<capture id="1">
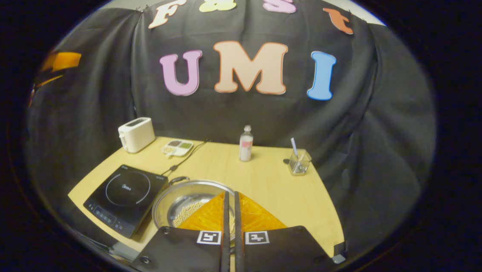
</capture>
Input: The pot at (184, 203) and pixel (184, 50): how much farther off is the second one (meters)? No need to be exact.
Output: 0.19
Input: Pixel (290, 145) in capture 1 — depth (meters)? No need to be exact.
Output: 0.84
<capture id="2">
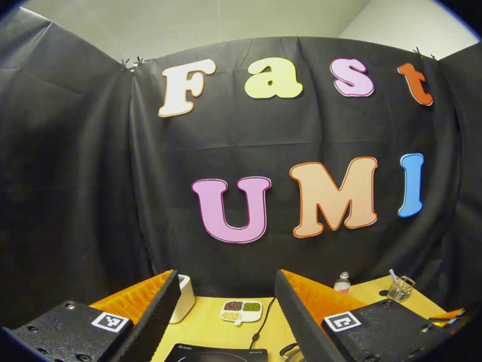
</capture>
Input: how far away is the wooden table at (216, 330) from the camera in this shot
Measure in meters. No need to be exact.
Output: 0.53
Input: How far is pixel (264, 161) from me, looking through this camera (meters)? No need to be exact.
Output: 0.74
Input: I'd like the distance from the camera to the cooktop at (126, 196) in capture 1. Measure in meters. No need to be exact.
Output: 0.29
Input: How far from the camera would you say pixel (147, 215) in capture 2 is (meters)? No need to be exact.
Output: 0.82
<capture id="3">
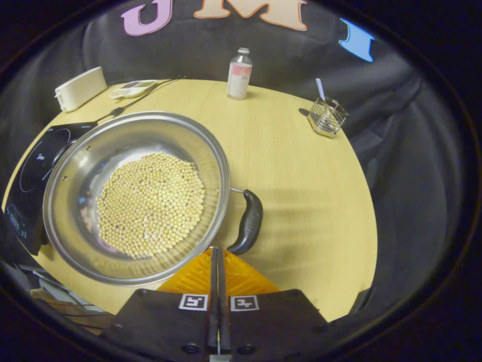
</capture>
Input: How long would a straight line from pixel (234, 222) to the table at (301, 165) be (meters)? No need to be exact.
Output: 0.19
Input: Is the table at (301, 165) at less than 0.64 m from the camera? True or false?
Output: true
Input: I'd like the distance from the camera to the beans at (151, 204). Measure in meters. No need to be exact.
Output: 0.21
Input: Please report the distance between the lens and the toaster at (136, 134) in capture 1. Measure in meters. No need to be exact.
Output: 0.61
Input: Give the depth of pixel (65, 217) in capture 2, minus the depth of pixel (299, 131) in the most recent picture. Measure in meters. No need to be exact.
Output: 0.09
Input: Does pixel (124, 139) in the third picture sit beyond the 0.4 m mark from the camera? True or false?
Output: false
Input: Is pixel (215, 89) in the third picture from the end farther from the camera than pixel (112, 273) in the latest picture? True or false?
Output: true
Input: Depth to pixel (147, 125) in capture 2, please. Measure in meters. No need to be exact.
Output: 0.85
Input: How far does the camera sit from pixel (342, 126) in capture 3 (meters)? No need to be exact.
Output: 0.63
